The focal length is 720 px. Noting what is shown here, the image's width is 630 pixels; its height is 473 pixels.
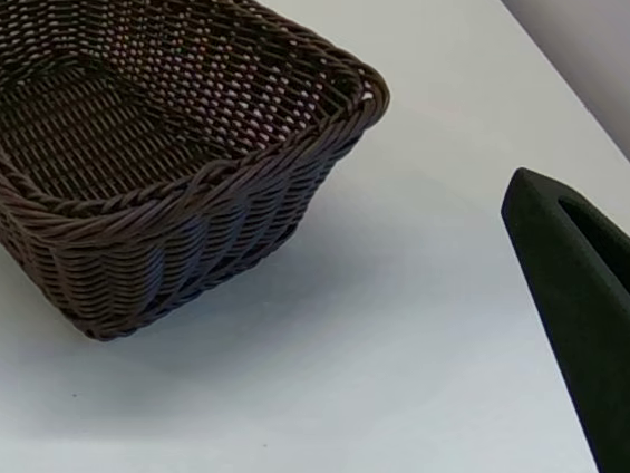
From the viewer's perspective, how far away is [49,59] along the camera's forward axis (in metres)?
0.512

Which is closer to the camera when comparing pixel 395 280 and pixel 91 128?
pixel 395 280

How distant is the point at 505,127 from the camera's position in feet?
1.768

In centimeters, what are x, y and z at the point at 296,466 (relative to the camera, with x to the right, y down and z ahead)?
(-0.9, 9.6, 30.8)

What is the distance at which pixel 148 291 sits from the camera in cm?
33.0

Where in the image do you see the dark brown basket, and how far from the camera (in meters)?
[116, 100], 0.489 meters

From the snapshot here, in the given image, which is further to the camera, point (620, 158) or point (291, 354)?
point (620, 158)

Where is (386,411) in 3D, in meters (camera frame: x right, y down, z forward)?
(0.030, 0.078, 0.337)

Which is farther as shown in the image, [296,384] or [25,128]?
[25,128]

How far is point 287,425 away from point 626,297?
240mm

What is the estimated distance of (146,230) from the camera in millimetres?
287

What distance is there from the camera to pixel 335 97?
373 millimetres

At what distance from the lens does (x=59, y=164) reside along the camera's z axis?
0.429m

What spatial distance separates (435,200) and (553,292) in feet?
1.158

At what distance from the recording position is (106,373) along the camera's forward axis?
330 mm

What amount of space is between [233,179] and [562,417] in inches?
7.08

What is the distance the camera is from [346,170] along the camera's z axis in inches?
18.95

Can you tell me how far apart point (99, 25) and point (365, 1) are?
11.28 inches
